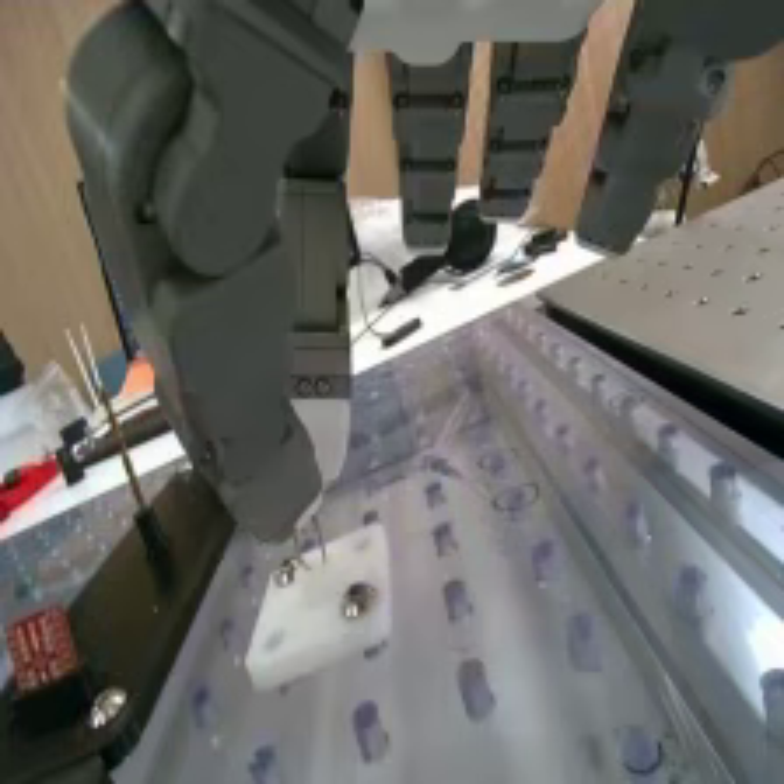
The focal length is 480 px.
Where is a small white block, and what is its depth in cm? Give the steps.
Position in the image: (299, 631)
Edge pixels: (252, 637), (391, 578)
Apparent size = √((391 - 252)² + (637 - 578)²) = 151 px
Actual size ≈ 4.1 cm
Distance = focal length · actual size / apparent size = 480 · 4.1 / 151 = 13.0 cm
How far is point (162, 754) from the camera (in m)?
0.122
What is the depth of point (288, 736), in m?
0.112
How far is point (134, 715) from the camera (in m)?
0.130
